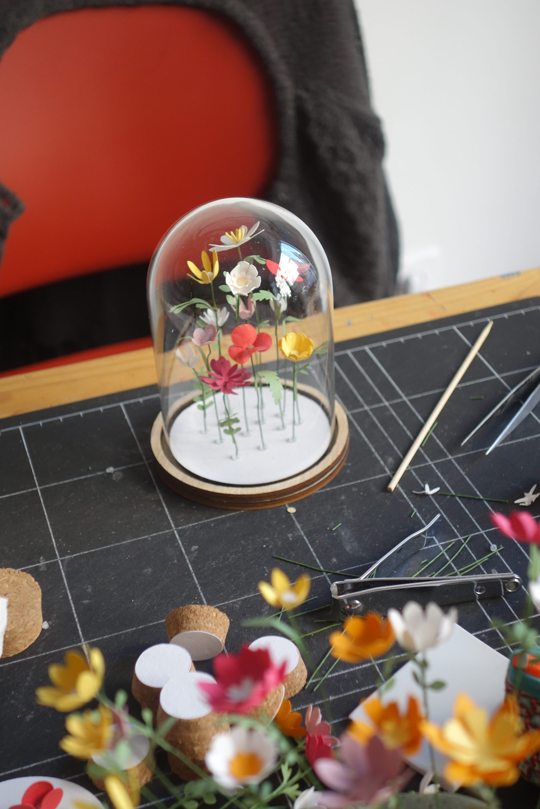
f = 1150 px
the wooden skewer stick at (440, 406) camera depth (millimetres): 597
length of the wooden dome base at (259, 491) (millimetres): 84
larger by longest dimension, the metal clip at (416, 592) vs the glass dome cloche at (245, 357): glass dome cloche
